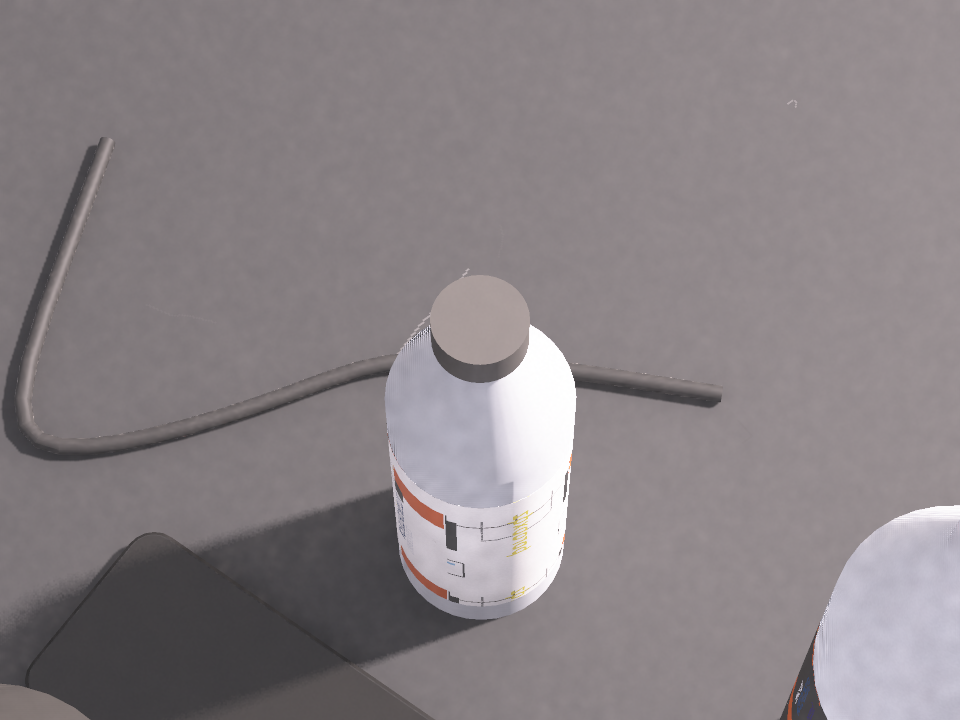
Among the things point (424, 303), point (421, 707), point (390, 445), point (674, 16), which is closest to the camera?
point (390, 445)

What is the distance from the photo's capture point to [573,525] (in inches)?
33.49

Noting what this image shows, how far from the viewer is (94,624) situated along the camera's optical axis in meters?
0.826

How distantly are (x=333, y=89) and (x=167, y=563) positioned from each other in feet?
0.712

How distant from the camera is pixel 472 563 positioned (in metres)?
0.781

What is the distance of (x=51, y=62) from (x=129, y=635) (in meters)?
0.256

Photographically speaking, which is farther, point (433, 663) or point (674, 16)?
point (674, 16)

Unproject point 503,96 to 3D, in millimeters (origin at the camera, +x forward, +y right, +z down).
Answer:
(931, 10, -108)

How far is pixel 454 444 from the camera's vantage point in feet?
2.322

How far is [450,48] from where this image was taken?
3.088 ft

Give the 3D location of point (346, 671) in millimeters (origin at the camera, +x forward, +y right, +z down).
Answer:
(818, -48, 112)

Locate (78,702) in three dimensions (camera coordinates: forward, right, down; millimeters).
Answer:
(813, -144, 123)

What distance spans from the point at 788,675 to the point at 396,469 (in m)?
0.177

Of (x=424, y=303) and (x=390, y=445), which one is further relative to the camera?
(x=424, y=303)

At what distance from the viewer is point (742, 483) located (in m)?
0.858

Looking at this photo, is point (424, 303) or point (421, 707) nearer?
point (421, 707)

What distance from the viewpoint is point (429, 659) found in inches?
32.62

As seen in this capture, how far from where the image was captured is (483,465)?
71.2cm

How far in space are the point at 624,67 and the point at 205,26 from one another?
0.175 metres

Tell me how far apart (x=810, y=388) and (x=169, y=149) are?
275 mm

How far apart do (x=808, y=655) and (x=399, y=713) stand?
0.596ft

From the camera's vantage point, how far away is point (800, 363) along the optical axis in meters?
0.879

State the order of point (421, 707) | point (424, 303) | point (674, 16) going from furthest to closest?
point (674, 16) > point (424, 303) > point (421, 707)
